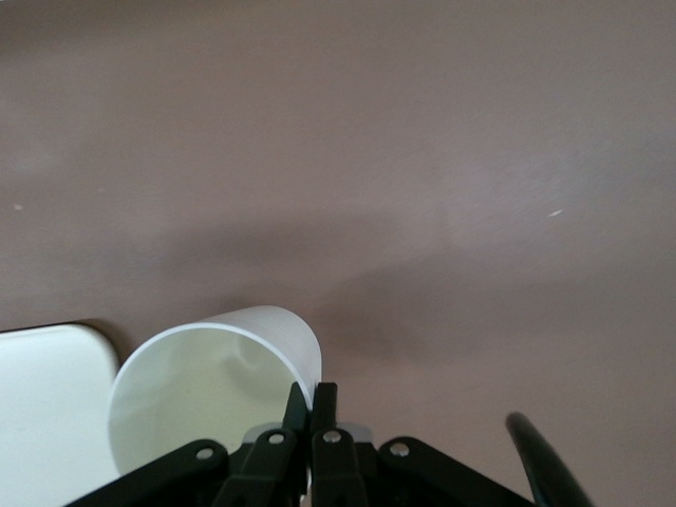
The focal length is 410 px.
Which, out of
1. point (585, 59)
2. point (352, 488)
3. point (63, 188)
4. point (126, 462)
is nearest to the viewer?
point (352, 488)

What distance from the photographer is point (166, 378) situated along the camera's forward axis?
0.560 feet

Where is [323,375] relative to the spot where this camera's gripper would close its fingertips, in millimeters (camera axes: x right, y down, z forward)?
(-1, 26, 128)

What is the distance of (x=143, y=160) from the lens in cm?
29.0

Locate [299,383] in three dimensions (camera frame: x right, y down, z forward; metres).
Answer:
(-0.015, 0.046, 0.145)

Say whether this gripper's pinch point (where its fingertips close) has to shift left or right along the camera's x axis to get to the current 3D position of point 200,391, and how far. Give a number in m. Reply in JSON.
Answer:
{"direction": "left", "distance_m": 0.055}

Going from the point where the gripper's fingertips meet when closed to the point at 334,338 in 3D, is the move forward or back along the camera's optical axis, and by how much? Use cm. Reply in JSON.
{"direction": "forward", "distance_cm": 12.6}

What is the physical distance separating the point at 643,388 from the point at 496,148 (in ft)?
0.636

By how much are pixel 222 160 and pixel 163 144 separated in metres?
0.044

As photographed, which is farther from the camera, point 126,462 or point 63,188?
point 63,188

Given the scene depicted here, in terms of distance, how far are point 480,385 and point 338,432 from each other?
0.649 ft

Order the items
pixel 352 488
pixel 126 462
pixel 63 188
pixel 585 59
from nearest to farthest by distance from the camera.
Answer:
pixel 352 488 → pixel 126 462 → pixel 585 59 → pixel 63 188

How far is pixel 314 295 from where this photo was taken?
289mm

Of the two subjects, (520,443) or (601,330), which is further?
(601,330)

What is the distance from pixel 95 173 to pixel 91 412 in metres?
0.175

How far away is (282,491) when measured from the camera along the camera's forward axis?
0.321 ft

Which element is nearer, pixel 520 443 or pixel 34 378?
pixel 520 443

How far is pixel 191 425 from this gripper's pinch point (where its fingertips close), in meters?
0.058

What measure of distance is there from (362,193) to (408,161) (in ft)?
0.125

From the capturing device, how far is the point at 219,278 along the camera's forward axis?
0.957 ft

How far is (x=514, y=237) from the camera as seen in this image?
0.913 feet

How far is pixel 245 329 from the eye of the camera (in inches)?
5.84

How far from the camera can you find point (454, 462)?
104 mm

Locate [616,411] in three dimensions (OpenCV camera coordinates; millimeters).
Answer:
(192, 109, 281)

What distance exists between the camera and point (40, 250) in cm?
29.8

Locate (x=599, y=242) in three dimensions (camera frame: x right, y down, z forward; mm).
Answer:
(176, -9, 275)

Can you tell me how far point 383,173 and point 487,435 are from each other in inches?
7.82
